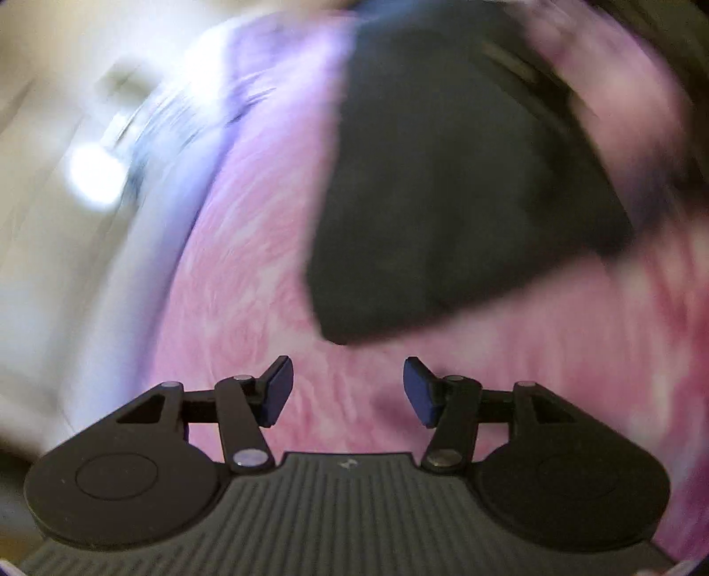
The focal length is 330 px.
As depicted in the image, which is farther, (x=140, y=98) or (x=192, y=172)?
(x=140, y=98)

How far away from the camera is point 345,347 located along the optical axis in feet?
0.713

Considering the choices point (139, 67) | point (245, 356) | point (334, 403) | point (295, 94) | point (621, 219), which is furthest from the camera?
point (139, 67)

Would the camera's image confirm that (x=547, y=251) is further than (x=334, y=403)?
No

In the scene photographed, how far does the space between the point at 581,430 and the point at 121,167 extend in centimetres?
200.3

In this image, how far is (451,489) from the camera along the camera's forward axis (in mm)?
49

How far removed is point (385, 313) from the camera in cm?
18.9

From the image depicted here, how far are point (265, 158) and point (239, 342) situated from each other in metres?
0.350

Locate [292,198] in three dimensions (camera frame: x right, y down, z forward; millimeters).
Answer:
(-67, -107, 372)

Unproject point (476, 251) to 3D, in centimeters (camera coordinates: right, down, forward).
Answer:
(6.7, -2.0, 16.2)

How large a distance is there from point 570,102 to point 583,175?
0.069 metres

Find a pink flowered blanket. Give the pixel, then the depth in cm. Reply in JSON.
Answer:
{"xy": [248, 275], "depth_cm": 36.8}

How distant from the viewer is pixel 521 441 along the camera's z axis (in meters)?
0.057

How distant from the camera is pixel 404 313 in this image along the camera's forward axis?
7.17 inches

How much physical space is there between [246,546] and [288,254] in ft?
0.979

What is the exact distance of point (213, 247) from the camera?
51.3 centimetres

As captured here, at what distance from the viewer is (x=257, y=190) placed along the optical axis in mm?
478

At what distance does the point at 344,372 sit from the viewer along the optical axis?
20.9 cm

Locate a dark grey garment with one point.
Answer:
[447, 186]
